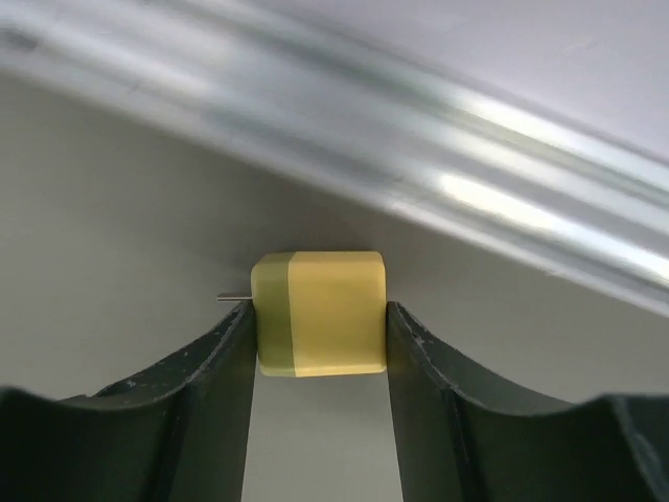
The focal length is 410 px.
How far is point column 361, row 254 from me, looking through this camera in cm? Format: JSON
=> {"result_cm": 14}
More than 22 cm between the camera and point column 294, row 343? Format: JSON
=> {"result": false}
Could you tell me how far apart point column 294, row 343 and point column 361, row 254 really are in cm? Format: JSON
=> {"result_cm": 4}
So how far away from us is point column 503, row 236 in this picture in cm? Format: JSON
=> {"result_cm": 15}
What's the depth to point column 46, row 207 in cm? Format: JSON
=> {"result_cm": 16}
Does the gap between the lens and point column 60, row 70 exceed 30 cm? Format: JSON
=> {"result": false}
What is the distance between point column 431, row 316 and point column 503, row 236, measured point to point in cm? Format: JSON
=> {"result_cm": 4}
